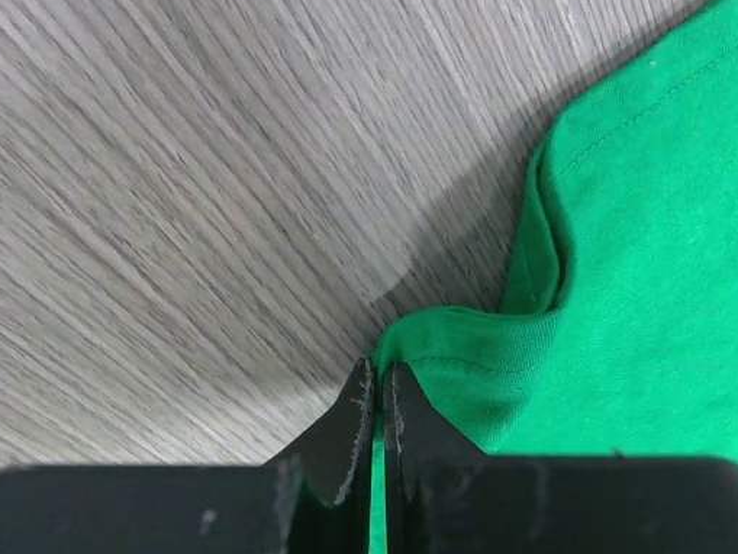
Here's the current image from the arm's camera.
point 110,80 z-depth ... 4.3 in
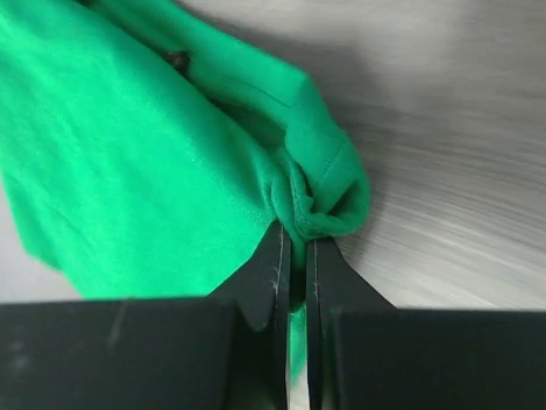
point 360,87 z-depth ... 5.8 in
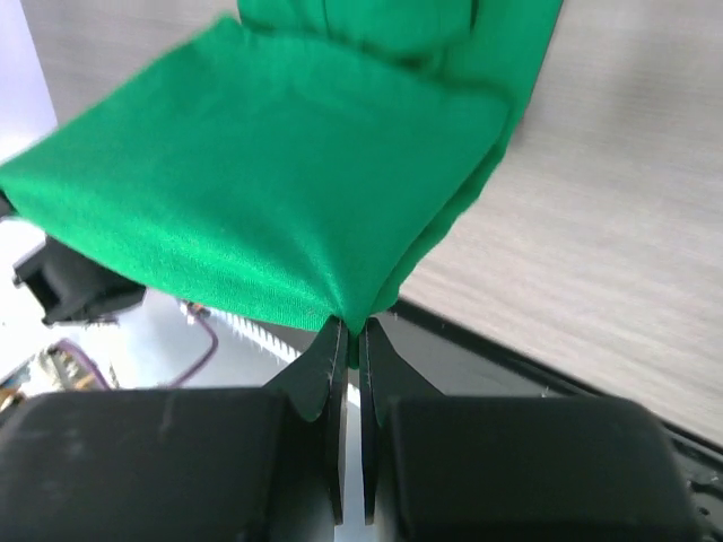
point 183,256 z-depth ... 7.0 in
